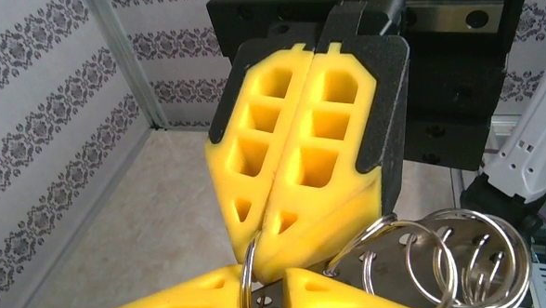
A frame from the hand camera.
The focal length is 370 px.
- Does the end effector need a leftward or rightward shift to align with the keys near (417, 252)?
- right
